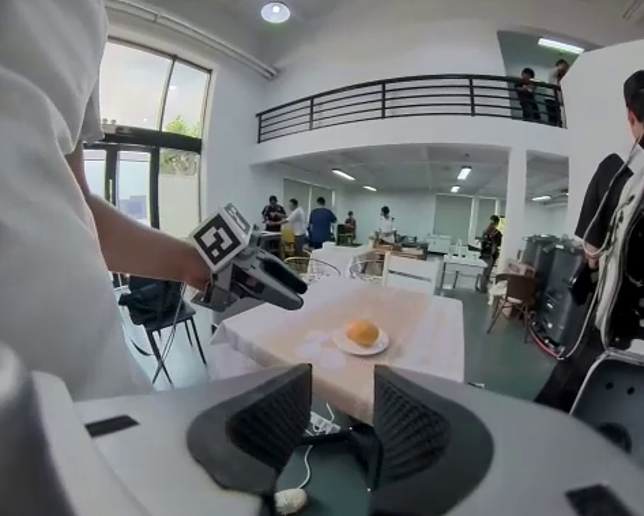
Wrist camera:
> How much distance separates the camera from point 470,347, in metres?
1.455 m
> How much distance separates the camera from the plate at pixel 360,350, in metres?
0.484 m
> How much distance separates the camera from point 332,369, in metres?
0.428 m
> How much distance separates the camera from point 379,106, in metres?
3.012 m
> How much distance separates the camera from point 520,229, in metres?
2.123 m
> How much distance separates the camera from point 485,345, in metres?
1.449 m
